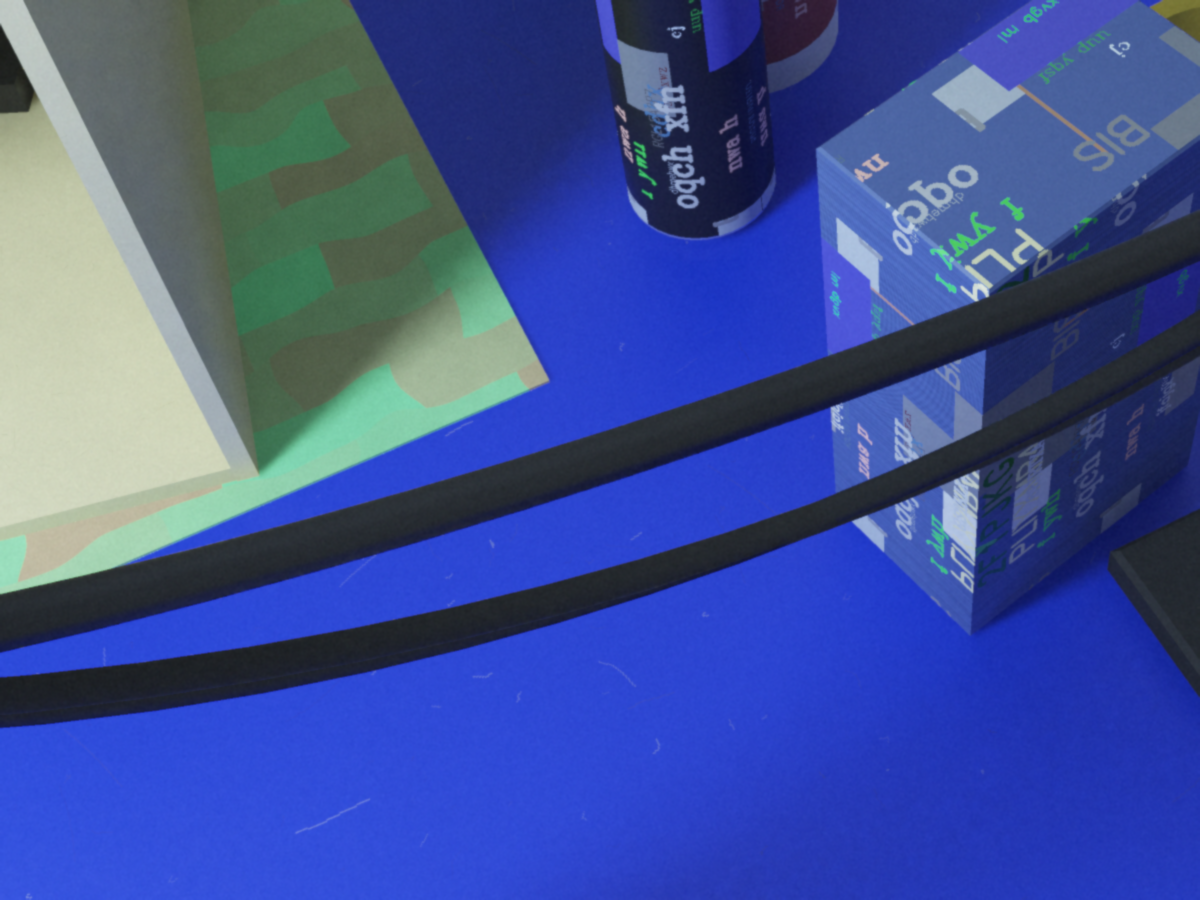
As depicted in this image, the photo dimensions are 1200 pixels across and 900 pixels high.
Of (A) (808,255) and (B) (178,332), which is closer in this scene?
(B) (178,332)

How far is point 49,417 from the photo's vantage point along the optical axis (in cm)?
70.4

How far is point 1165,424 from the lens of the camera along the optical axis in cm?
61.0

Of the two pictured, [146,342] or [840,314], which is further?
[146,342]

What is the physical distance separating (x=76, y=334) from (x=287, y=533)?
387mm

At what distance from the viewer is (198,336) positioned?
638 millimetres

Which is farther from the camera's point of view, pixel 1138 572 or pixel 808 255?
pixel 808 255

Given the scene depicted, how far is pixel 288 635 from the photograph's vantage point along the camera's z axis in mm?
655

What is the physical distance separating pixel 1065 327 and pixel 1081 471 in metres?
0.084

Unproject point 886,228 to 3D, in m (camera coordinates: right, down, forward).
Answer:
(0.071, -0.055, 0.505)

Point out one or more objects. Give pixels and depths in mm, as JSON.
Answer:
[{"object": "box", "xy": [986, 216], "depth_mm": 492}]

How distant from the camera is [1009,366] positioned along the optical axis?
0.514 metres

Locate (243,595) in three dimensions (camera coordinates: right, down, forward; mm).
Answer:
(-116, 47, 666)

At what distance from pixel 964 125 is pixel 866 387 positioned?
0.135m

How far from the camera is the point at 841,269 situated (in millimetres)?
542

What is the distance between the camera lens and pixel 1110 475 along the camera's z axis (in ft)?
1.999

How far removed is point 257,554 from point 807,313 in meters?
0.370

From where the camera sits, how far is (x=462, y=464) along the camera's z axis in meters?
0.683
